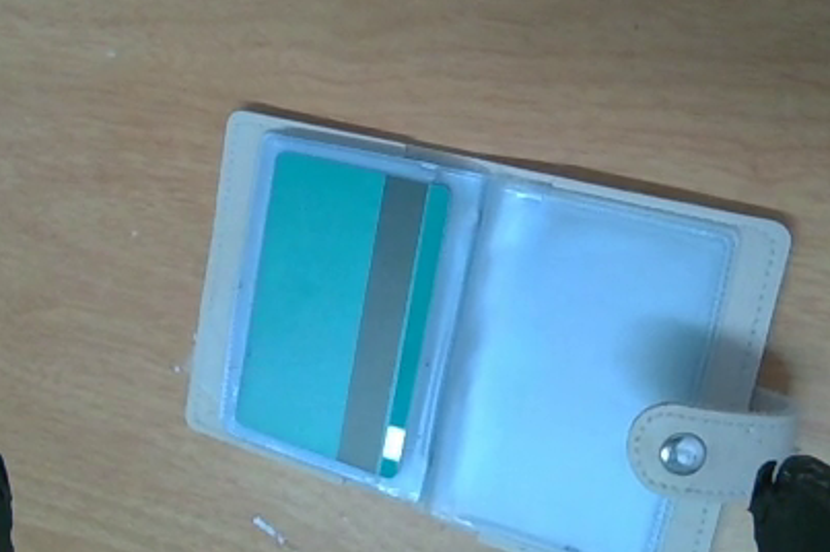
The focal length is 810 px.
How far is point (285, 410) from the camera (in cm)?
24.3
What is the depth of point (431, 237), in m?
0.22
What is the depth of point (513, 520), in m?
0.22
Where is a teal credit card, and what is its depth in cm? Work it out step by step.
Location: (351, 233)
Edges: (314, 451), (364, 167)
Size in pixels = sqrt((364 - 314)^2 + (451 - 167)^2) = 288 px
Actual size: about 8.5 cm
Distance = focal length * actual size / size in pixels = 810 * 8.5 / 288 = 23.9 cm
